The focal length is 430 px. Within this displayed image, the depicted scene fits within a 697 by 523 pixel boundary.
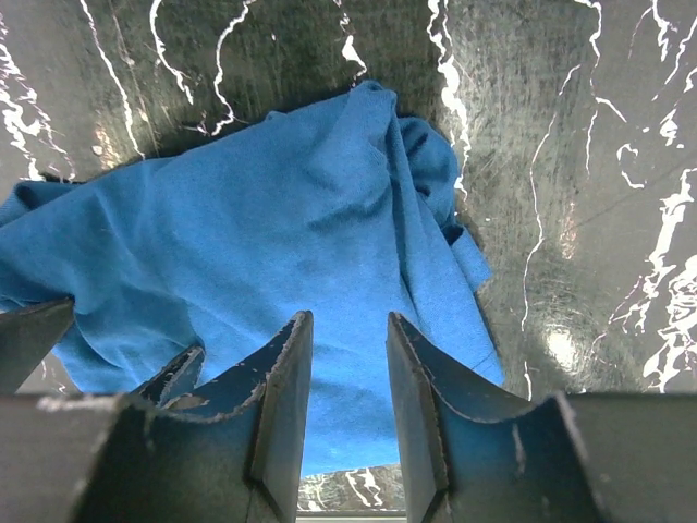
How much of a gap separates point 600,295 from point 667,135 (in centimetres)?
8.1

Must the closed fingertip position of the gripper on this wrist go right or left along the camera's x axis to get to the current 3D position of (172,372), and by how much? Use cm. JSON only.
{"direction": "left", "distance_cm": 7.4}

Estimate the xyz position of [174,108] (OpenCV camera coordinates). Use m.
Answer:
(-0.077, -0.068, 0.183)

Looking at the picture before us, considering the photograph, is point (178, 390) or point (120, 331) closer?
point (178, 390)

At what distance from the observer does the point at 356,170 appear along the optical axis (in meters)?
0.16

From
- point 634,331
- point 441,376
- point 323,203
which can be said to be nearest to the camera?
point 441,376

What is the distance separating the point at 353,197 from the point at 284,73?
6.1 centimetres

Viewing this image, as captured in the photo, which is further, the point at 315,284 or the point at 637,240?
the point at 637,240

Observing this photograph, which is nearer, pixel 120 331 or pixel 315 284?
pixel 315 284

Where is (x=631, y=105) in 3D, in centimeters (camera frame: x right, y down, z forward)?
(11.3, -6.6, 17.2)

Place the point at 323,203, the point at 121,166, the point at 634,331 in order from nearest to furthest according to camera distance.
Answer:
the point at 323,203 → the point at 121,166 → the point at 634,331

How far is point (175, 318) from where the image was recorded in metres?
0.20

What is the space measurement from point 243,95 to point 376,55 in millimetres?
57

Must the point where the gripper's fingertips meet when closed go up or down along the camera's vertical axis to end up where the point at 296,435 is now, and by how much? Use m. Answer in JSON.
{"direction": "down", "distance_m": 0.023}

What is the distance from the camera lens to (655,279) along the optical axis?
0.694ft

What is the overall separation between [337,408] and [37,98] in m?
0.20

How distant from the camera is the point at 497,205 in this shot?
0.645 ft

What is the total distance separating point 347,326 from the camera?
0.632 ft

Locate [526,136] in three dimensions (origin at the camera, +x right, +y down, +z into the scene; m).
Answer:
(0.074, -0.055, 0.180)

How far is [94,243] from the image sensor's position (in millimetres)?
185

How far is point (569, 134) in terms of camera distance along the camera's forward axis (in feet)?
0.59

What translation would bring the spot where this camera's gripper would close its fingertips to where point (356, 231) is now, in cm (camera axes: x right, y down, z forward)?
(0.3, -3.3, 1.9)

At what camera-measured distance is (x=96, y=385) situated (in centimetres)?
23.3

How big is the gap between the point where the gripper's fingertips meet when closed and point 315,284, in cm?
3.7

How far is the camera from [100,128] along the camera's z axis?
189mm

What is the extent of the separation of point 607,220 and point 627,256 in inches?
0.96

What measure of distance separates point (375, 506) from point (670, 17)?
1.105ft
